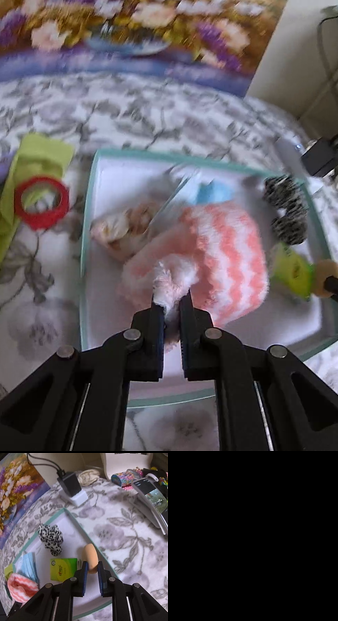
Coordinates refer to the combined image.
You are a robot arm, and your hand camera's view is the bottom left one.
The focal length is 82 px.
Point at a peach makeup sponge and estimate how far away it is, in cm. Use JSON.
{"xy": [89, 557], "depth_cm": 12.1}
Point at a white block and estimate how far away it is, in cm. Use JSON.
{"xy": [79, 498], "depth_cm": 20.5}
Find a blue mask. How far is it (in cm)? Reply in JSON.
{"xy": [28, 565], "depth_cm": 15.9}
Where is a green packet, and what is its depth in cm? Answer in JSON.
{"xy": [62, 568], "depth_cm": 14.4}
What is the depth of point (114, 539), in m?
0.17
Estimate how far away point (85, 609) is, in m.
0.13
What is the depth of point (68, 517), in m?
0.21
